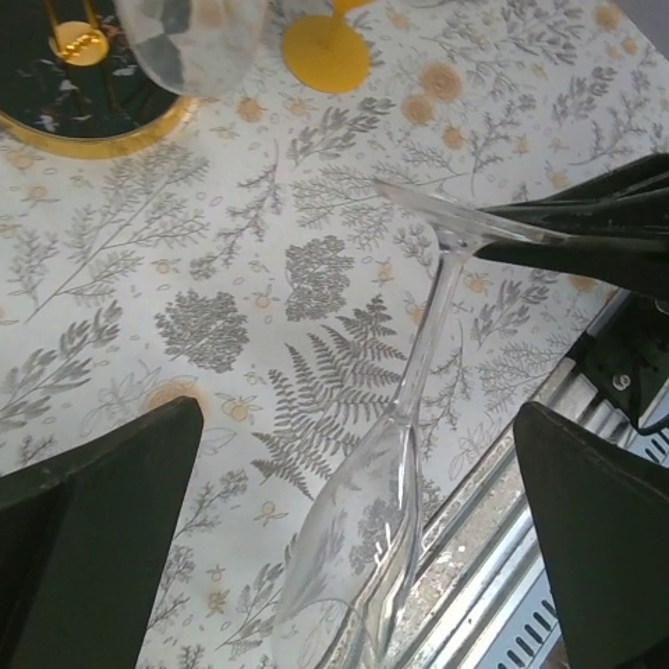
If the camera's near clipping plane were pushed steadily outward, which of the yellow disc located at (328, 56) or the goblet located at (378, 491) would get clipped first?
The goblet.
If the camera moved only as far as the yellow disc is away, would it still fall short of the goblet?
No.
